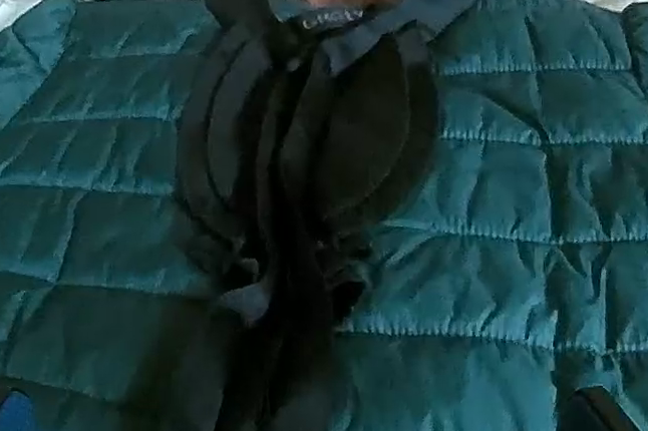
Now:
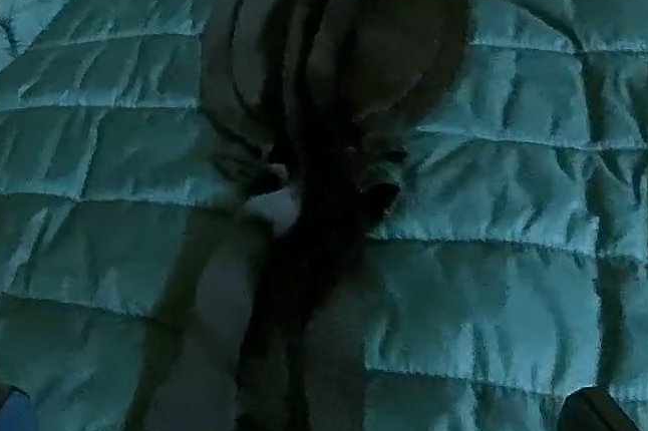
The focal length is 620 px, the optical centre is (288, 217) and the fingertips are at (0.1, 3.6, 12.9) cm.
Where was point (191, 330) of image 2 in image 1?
[164, 415]
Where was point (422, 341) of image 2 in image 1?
out of view
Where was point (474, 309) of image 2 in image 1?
[434, 401]
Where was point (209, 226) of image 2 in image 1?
[182, 314]
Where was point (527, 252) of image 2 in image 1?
[486, 345]
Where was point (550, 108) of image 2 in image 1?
[513, 202]
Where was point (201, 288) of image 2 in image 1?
[174, 375]
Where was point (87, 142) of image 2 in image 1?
[65, 225]
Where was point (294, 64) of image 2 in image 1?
[267, 155]
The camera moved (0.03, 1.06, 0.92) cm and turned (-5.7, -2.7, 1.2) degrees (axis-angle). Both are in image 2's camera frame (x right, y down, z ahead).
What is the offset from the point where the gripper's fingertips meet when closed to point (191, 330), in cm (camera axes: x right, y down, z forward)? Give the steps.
Same point in image 1: (164, 415)
Lens distortion: too large to triangulate
Depth ≈ 17.8 cm
Right of the camera = (x - centre x) × depth / focal length = (191 - 288) × 17.8 / 620 = -2.8 cm
Down from the camera = (y - centre y) × depth / focal length = (330 - 217) × 17.8 / 620 = 3.2 cm
From the fingertips = (right, down, depth) - fingertips = (-2.8, 3.2, 17.8) - (0.1, 3.6, 12.9) = (-2.9, -0.4, 4.9) cm
Between the fingers? no
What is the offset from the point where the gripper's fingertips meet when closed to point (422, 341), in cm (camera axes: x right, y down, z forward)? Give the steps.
Same point in image 1: out of view, so can't triangulate
Depth ≈ 17.2 cm
Right of the camera = (x - centre x) × depth / focal length = (422 - 288) × 17.2 / 620 = 3.7 cm
Down from the camera = (y - centre y) × depth / focal length = (341 - 217) × 17.2 / 620 = 3.4 cm
From the fingertips = (right, down, depth) - fingertips = (3.7, 3.4, 17.2) - (0.1, 3.6, 12.9) = (3.6, -0.2, 4.3) cm
Between the fingers? no
